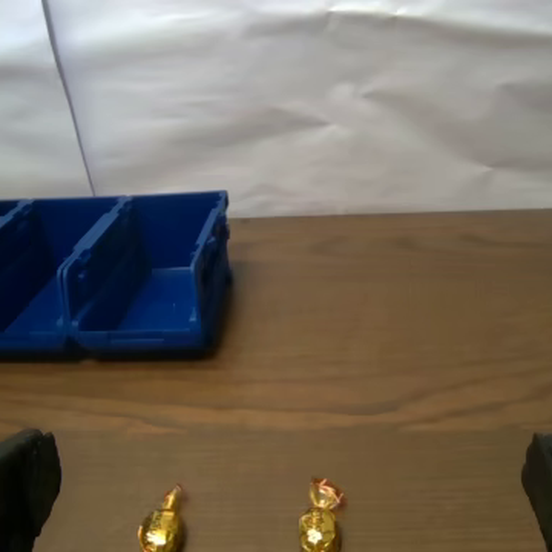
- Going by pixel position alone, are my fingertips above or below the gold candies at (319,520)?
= above
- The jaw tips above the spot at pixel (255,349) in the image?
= no
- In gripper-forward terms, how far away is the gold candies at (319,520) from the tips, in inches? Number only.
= 4
